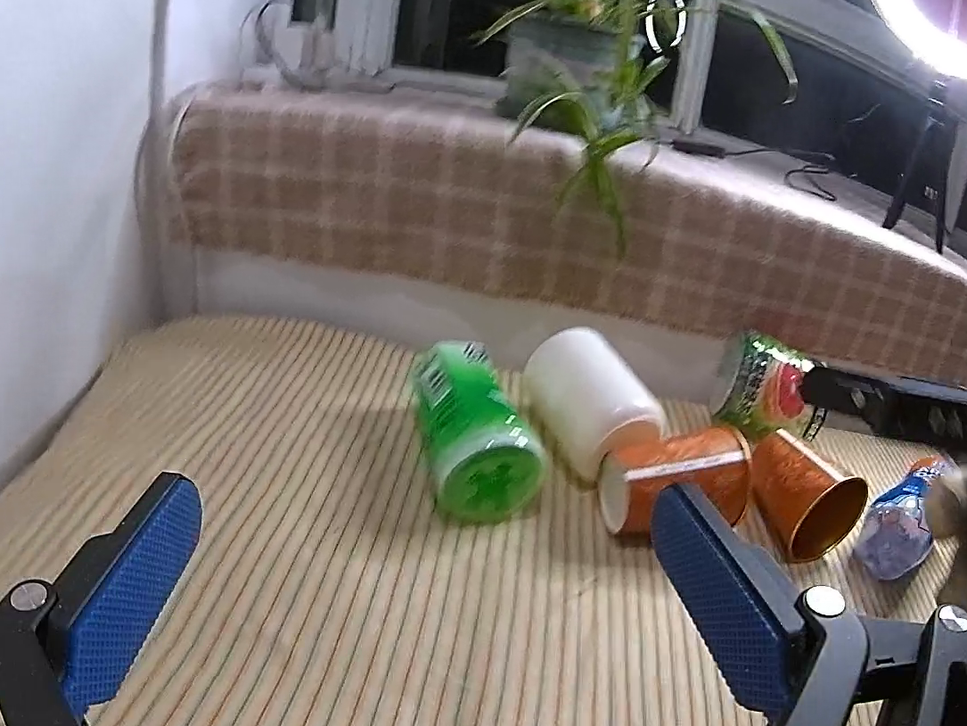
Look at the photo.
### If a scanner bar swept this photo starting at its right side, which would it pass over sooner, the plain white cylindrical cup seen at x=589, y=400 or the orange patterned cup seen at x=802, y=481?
the orange patterned cup

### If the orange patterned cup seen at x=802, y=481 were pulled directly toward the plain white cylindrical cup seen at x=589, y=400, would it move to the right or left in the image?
left

